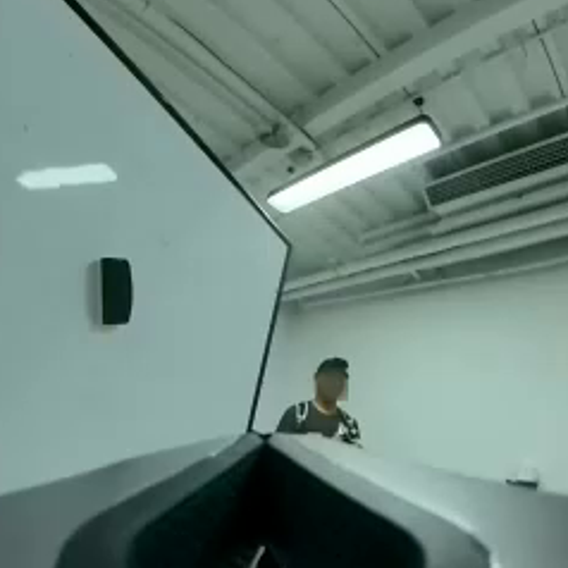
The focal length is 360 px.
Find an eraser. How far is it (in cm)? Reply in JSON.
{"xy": [113, 287], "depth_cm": 55.6}
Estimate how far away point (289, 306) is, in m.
3.344
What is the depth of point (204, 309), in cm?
74.5
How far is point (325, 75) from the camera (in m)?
1.718
